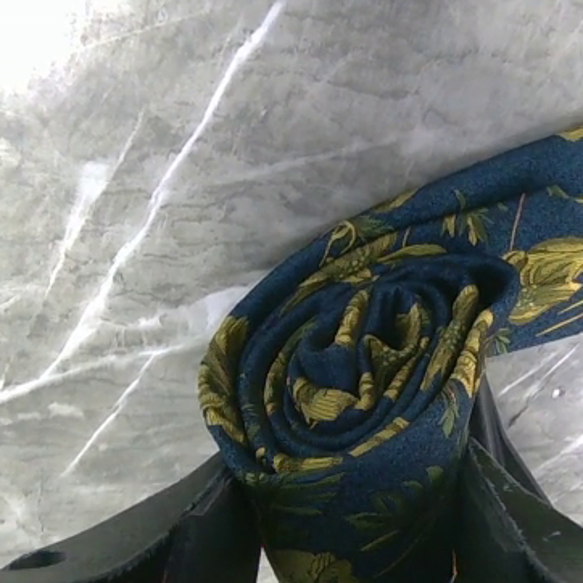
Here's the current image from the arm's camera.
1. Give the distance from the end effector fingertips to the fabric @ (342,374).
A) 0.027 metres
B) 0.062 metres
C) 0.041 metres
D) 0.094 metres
A
